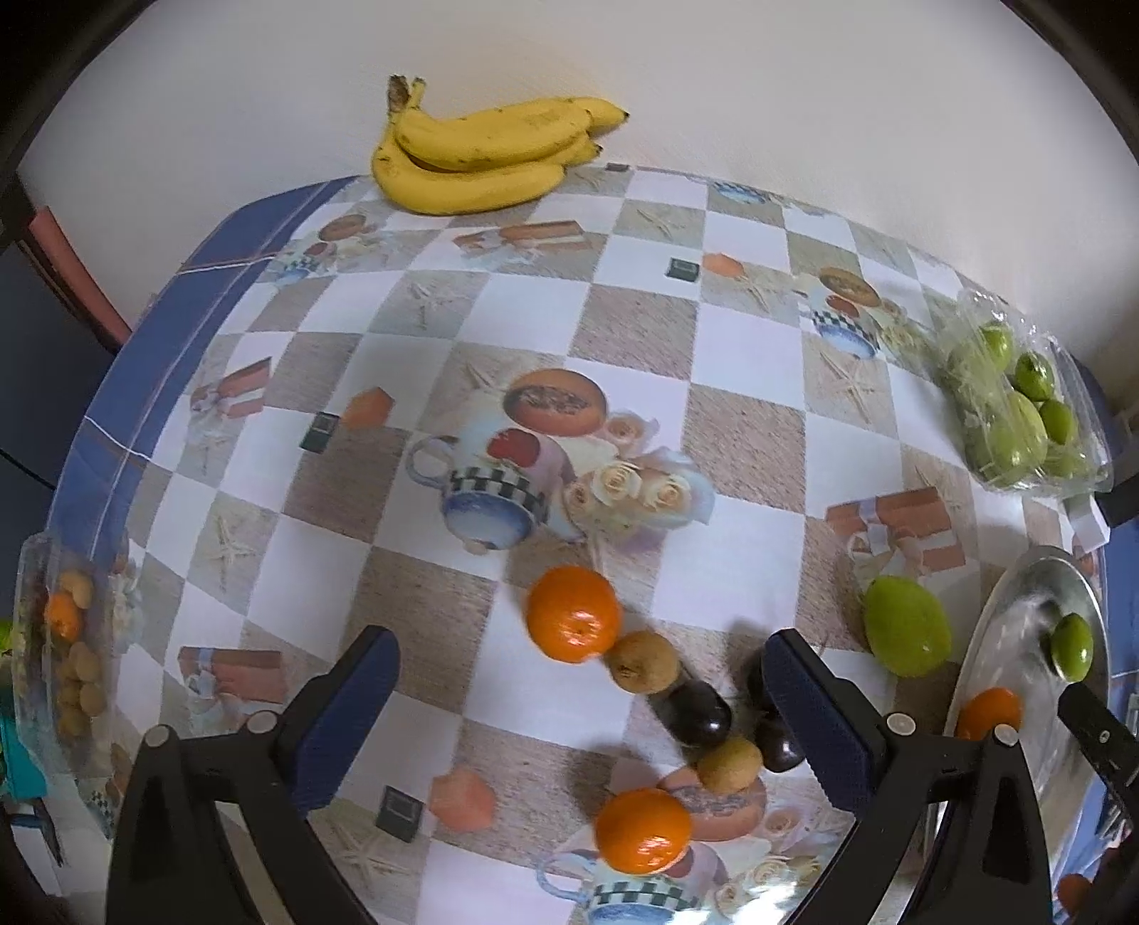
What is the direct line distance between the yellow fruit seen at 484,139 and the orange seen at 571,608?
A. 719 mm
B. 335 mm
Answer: B
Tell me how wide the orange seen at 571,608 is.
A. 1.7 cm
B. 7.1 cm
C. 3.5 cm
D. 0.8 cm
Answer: C
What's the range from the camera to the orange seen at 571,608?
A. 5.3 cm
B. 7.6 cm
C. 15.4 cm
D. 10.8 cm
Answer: C
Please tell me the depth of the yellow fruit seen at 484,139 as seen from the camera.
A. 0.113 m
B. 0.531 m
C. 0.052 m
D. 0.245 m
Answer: D
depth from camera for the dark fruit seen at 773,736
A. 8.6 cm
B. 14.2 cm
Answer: B
